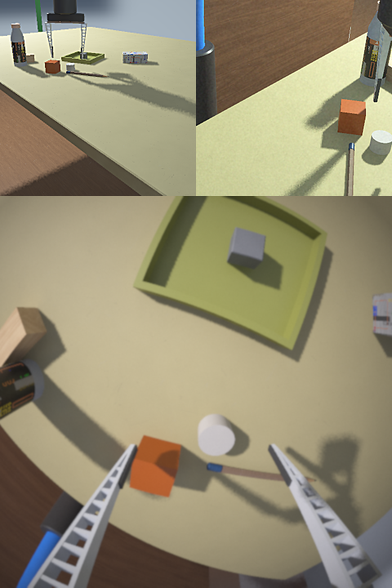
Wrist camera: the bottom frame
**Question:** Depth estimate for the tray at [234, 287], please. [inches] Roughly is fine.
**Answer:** 5

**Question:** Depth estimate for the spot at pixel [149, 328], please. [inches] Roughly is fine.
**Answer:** 6

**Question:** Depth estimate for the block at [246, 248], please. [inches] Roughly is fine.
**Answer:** 4

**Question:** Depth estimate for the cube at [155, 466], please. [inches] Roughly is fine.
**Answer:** 6

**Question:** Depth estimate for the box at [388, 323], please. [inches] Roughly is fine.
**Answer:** 4

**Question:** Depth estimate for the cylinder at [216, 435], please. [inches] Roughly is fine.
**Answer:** 6

